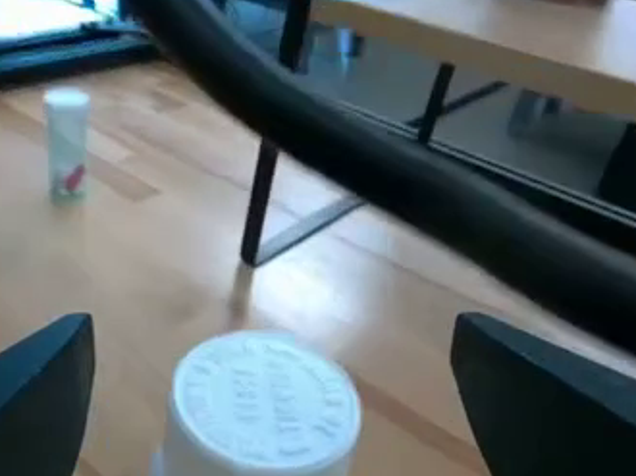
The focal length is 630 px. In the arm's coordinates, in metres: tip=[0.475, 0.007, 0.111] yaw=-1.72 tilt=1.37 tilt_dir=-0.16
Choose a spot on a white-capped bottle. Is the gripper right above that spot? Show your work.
White-capped bottle: at (249, 444)
Where the gripper would land: (270, 454)
Offset right in the picture ≈ -0.004 m
Offset up in the picture ≈ 0.001 m
Picture right, in the arm's axes = (cos(yaw), sin(yaw)) = (cos(-1.72), sin(-1.72)) = (-0.149, -0.989)
Picture up, in the arm's axes = (-sin(yaw), cos(yaw)) = (0.989, -0.149)
Move = offset right × picture right + offset up × picture up = -0.004 × (-0.149, -0.989) + 0.001 × (0.989, -0.149) = (0.002, 0.004) m
New position = tip + move = (0.475, 0.007) + (0.002, 0.004) = (0.477, 0.011) m
Length of the move = √(0.002² + 0.004²) = 0.004 m
Lined up (within 0.02 m)? 0.004 < 0.02, so yes
